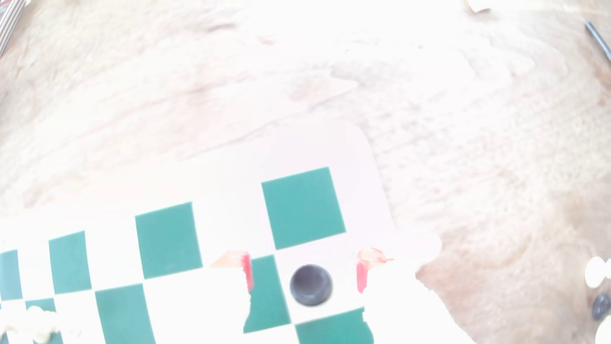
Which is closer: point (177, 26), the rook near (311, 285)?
It's the rook near (311, 285).
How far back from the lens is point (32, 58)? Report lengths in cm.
24 cm or so.
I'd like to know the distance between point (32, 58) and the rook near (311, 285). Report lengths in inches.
Roughly 12 in in a straight line.
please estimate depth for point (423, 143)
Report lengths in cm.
That's 21 cm.
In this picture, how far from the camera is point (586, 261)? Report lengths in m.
The camera is 0.19 m from point (586, 261).
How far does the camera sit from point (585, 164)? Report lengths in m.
Estimated at 0.21 m.
